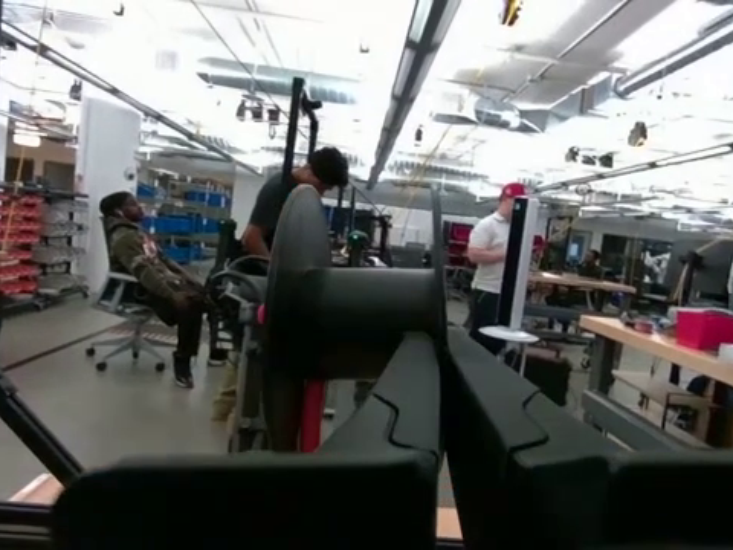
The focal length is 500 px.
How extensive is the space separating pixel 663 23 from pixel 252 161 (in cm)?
438.5

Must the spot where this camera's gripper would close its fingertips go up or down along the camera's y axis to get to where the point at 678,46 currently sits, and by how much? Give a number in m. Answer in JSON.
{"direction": "up", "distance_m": 2.076}

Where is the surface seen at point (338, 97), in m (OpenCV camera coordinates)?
(-0.319, -2.041, 5.645)

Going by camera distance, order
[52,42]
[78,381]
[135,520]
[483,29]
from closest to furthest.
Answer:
[135,520] → [78,381] → [483,29] → [52,42]

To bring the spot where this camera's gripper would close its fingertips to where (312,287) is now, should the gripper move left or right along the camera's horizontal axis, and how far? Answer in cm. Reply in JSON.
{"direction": "left", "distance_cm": 2.8}

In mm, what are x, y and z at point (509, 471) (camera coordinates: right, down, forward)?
(17, 24, 59)

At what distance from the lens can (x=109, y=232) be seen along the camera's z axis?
3.703 m

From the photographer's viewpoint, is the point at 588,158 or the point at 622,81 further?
the point at 588,158

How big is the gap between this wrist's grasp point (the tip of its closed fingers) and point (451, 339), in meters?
0.014

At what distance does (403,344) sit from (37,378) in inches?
160.61

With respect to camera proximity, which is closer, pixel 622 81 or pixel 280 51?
pixel 622 81

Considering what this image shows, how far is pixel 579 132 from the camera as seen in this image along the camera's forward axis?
568.6cm

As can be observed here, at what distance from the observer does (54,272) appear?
16.452 ft

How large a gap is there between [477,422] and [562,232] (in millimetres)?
6156

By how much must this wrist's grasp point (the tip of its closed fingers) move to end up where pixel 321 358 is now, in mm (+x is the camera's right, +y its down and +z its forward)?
(-25, 2, 9)

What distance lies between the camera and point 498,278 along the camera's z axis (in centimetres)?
364.7

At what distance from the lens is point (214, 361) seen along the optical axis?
13.882 feet

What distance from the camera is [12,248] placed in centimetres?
451.3

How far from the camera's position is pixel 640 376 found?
76.28 inches

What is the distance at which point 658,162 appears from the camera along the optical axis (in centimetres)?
536.3

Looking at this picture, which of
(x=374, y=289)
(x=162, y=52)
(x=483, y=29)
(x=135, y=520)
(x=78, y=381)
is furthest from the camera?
(x=162, y=52)

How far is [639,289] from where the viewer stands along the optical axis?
514.8cm

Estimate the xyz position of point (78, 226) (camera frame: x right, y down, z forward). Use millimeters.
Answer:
(-3049, -510, 5300)

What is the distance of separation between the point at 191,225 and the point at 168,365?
1978 millimetres

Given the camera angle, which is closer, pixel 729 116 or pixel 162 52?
pixel 729 116

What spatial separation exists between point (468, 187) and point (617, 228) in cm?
179.1

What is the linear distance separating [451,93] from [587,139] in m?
1.691
